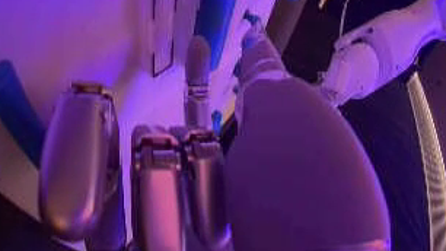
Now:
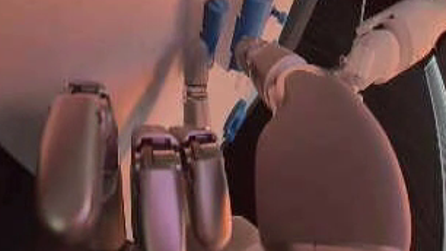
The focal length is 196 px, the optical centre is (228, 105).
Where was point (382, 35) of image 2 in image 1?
[360, 49]
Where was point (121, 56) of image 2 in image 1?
[61, 43]
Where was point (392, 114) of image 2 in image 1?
[375, 129]
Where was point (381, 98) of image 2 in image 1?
[363, 113]
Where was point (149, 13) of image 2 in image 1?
out of view
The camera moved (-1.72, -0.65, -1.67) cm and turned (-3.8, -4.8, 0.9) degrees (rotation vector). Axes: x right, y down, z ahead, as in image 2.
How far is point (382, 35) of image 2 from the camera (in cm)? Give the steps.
Match in image 1: (360, 49)
Lens distortion: too large to triangulate
Estimated depth ≈ 31.9 cm
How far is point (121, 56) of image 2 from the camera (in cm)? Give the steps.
Match in image 1: (61, 43)
Lens distortion: too large to triangulate
Estimated depth ≈ 9.1 cm
